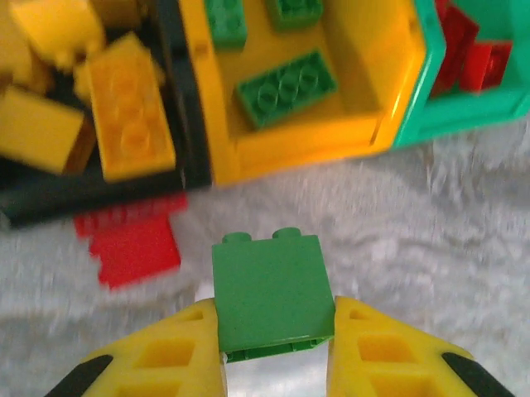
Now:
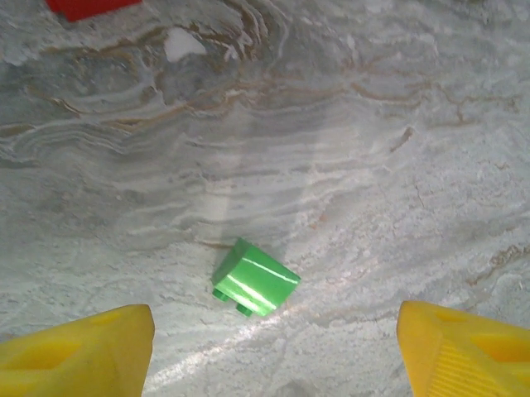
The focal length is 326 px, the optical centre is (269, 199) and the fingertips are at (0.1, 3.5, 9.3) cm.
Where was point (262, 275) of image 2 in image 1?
out of view
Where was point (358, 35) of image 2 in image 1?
[362, 279]
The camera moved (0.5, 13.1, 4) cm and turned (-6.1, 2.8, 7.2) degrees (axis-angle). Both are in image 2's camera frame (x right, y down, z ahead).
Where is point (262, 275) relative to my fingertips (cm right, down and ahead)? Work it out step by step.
In image 1: out of view, so can't triangulate
Depth by eye ≈ 15.9 cm
Right of the camera = (x − centre x) × depth / focal length = (262 − 269) × 15.9 / 326 = -0.3 cm
Down from the camera = (y − centre y) × depth / focal length = (275 − 199) × 15.9 / 326 = 3.7 cm
From the fingertips = (right, down, depth) − fingertips = (-0.3, 3.7, 15.9) − (0.1, 3.5, 9.3) = (-0.4, 0.2, 6.6) cm
Between the fingers? no
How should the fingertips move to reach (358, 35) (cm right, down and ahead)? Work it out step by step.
In image 1: (362, 279)
Lens distortion: small
With the camera's turn undone = (362, 279) rotated by (6.1, -2.8, -7.2) degrees = (350, 231)
Parallax in y = 231 − 35 = 196 px
Pixels from centre = 231 − 199 = 32 px
Depth = (focal length × move down − pixels from centre × move ahead) / parallax = (326 × 13.1 − 32 × 4) / 196 = (4270.6 − 128) / 196 = 4142.6 / 196 = 21.1 cm
Right of the camera ≈ 5.9 cm
Down from the camera ≈ -10.7 cm
From the fingertips = (right, down, depth) − fingertips = (5.9, -10.7, 21.1) − (0.1, 3.5, 9.3) = (5.8, -14.2, 11.8) cm
Between the fingers? no
